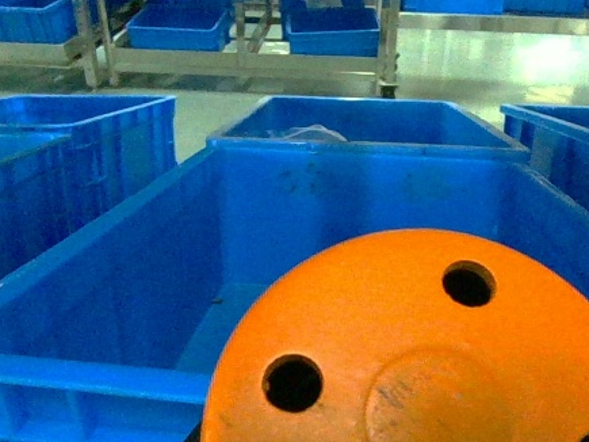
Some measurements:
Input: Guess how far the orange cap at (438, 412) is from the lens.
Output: 64 mm
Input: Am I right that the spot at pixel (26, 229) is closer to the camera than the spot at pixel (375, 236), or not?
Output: no
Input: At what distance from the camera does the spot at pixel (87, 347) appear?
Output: 296 mm
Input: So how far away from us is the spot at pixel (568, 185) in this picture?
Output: 707 mm
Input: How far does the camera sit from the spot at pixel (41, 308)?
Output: 252 mm
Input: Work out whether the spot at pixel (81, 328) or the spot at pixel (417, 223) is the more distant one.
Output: the spot at pixel (417, 223)
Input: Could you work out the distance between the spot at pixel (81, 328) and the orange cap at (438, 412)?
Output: 262 mm
